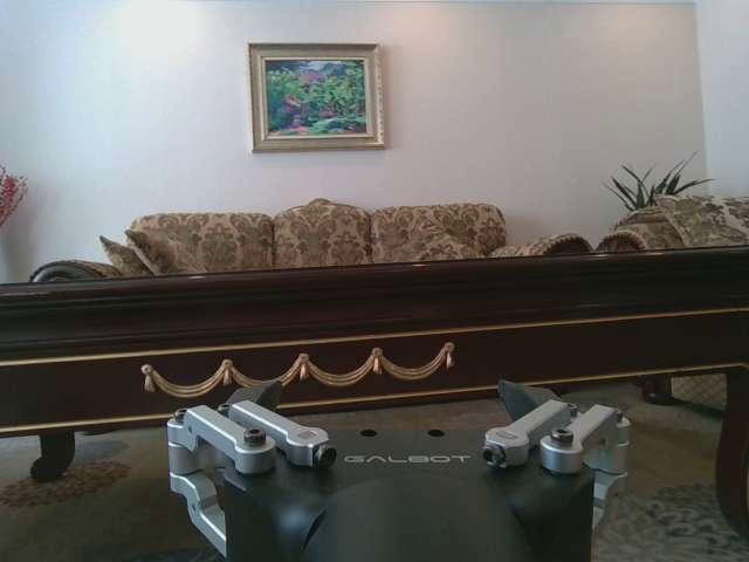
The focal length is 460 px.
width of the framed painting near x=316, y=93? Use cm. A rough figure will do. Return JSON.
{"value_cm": 75}
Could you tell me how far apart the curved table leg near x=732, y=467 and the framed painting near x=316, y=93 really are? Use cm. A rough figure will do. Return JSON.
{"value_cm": 249}
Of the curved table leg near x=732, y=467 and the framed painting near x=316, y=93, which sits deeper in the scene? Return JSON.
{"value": "framed painting"}
